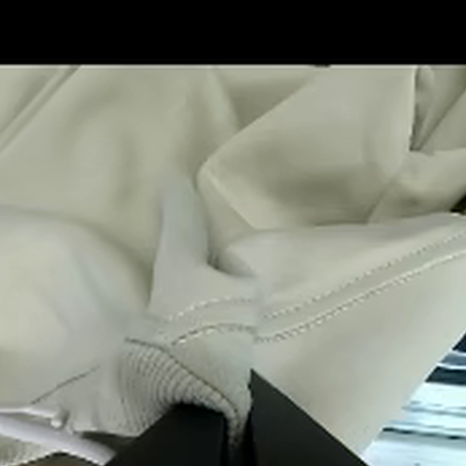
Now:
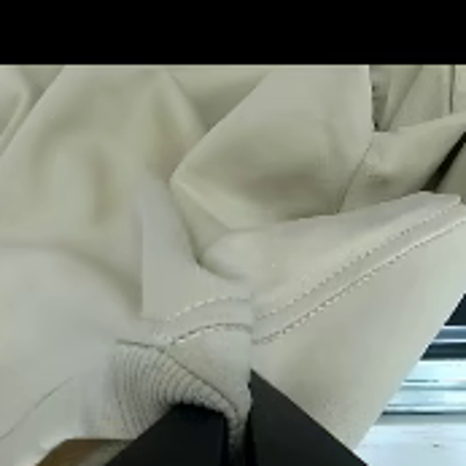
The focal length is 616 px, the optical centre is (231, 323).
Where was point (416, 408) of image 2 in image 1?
[405, 425]
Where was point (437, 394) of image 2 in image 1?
[429, 415]
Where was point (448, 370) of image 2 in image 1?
[443, 392]
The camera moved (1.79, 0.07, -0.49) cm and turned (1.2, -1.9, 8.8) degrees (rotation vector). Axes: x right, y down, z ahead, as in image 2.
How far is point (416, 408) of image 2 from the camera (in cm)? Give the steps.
In image 1: (405, 425)
Lens distortion: small
Corrected for the turn = (405, 425) rotated by (-1.2, 1.9, -8.8) degrees = (443, 410)
Parallax in x = 443 - 416 = 27 px
Pixels from centre = 443 - 231 = 212 px
Depth = (focal length * move right - pixels from centre * move ahead) / parallax = (616 * 1.79 - 212 * (-0.49)) / 27 = (1102.64 - (-103.88)) / 27 = 1206.52 / 27 = 44.7 cm
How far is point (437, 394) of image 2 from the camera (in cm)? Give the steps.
In image 1: (429, 415)
Lens distortion: small
Corrected for the turn = (429, 415) rotated by (-1.2, 1.9, -8.8) degrees = (465, 396)
Parallax in x = 465 - 437 = 28 px
Pixels from centre = 465 - 231 = 234 px
Depth = (focal length * move right - pixels from centre * move ahead) / parallax = (616 * 1.79 - 234 * (-0.49)) / 28 = (1102.64 - (-114.66)) / 28 = 1217.3 / 28 = 43.5 cm
